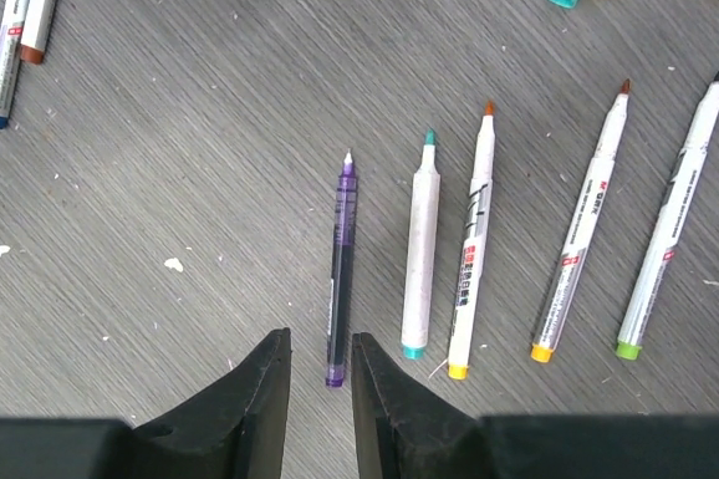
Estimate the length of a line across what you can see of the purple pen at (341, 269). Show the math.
Real span ~ 12.2 cm
Edge pixels: (334, 387), (350, 151)
Span in pixels = sqrt((350 - 334)**2 + (387 - 151)**2) = 237 px
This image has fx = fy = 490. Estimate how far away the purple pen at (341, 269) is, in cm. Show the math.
Depth = focal length * real span / span in pixels = 490 * 12.2 / 237 = 25.2 cm
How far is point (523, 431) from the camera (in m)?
0.034
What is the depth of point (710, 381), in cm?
23.8
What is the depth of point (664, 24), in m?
0.215
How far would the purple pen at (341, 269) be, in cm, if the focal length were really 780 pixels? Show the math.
Depth = focal length * real span / span in pixels = 780 * 12.2 / 237 = 40.2 cm
